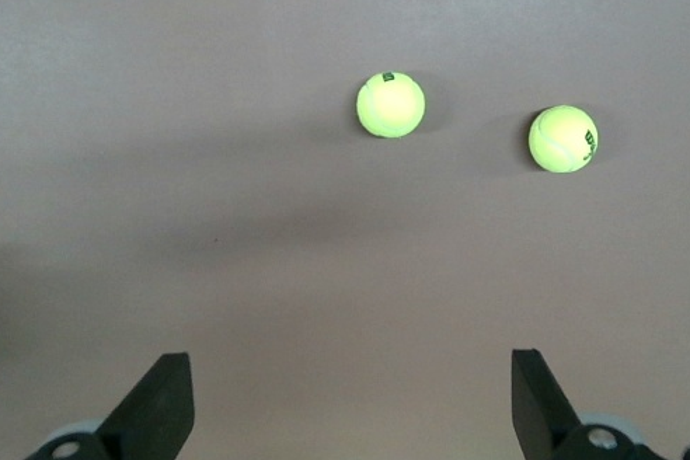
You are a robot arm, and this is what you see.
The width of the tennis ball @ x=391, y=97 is 66 mm.
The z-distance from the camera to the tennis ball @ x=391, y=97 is 524 mm.
